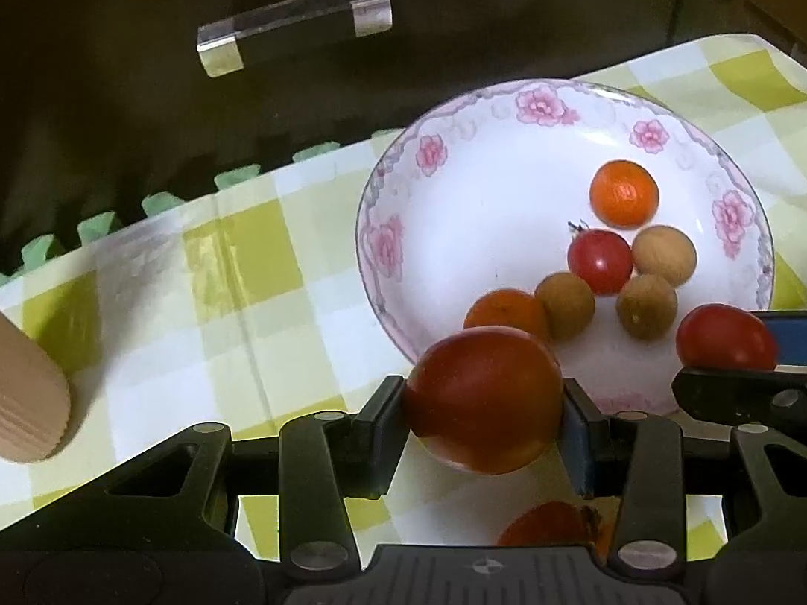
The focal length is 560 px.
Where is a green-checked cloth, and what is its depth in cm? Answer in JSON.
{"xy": [225, 308], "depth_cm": 24.0}
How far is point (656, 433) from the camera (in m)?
0.098
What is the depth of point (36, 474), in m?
0.181
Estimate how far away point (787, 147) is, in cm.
30.0
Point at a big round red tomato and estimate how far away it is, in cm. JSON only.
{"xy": [481, 402], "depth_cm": 12.7}
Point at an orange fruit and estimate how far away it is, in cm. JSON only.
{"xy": [622, 194], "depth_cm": 24.7}
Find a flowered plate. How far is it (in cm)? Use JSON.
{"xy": [469, 204], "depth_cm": 26.6}
